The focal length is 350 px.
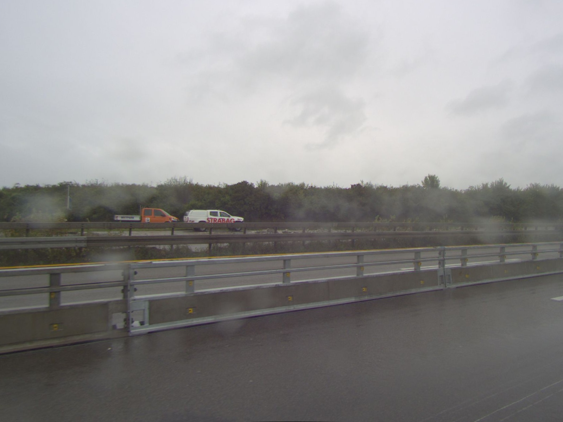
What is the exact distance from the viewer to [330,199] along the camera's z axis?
1829 inches

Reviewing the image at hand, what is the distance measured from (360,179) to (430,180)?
44.1ft

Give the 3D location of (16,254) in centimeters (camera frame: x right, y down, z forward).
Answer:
(-773, 122, 1045)

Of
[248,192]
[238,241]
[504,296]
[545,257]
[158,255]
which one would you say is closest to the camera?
[504,296]

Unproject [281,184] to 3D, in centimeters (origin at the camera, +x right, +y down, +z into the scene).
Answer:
(3, -362, 4947)

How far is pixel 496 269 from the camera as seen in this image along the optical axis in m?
8.83

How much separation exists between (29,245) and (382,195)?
147 ft

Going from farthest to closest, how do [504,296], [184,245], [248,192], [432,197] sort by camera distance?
[432,197] → [248,192] → [184,245] → [504,296]

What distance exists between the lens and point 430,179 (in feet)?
188

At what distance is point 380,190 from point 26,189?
157ft

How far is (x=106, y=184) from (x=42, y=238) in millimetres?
40112

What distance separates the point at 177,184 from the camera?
47101mm

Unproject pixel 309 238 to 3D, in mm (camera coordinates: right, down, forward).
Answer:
(1197, 1149, 14696)

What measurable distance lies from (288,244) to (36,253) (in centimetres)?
833

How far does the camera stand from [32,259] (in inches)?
400

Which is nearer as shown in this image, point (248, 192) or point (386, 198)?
point (248, 192)

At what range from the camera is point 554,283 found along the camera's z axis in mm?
9591

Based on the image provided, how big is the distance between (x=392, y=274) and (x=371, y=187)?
151 feet

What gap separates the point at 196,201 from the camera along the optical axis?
4312 cm

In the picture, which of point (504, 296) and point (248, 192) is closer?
point (504, 296)

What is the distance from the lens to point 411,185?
55.8 meters

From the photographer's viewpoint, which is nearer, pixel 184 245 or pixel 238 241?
pixel 184 245

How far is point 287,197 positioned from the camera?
1832 inches
